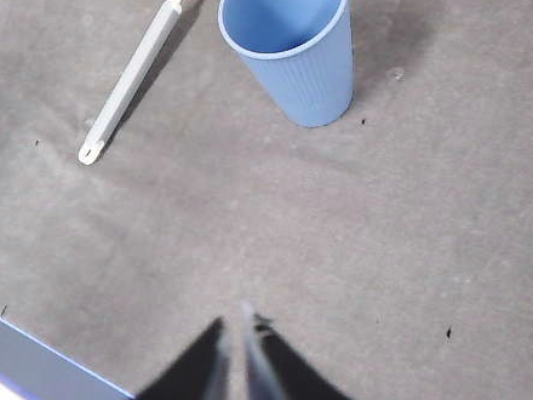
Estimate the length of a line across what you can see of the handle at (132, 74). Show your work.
True size ≈ 16.5 cm
Edges: (82, 162), (176, 0)
Apparent size = √((176 - 82)² + (162 - 0)²) = 187 px
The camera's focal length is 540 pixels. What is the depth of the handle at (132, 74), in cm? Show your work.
Depth = focal length · true size / apparent size = 540 · 16.5 / 187 = 47.6 cm
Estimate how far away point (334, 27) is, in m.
0.32
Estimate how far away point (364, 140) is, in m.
0.40
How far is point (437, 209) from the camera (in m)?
0.37
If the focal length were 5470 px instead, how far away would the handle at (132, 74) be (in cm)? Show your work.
Depth = focal length · true size / apparent size = 5470 · 16.5 / 187 = 482.6 cm
